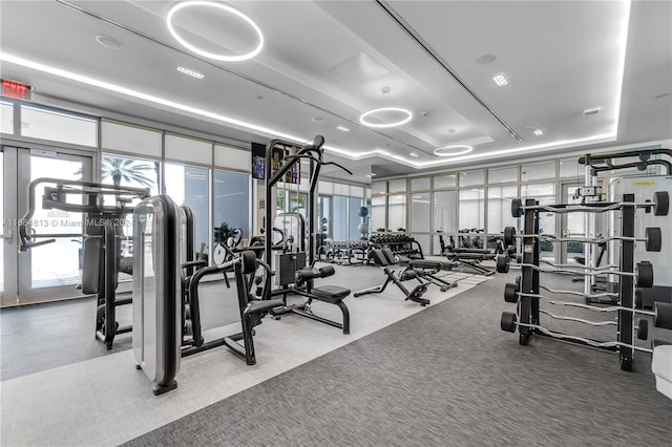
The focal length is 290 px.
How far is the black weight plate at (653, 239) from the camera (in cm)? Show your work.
Opposite edges: (653, 226), (653, 252)
Real size ≈ 21.7 cm
Size in pixels = 252 - 226 = 26 px
Distance from the camera = focal length × real size / size in pixels = 290 × 21.7 / 26 = 242.0 cm
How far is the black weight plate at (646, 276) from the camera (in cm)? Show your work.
Opposite edges: (645, 261), (645, 288)
Real size ≈ 22.9 cm
Size in pixels = 288 - 261 = 27 px
Distance from the camera = focal length × real size / size in pixels = 290 × 22.9 / 27 = 246.0 cm
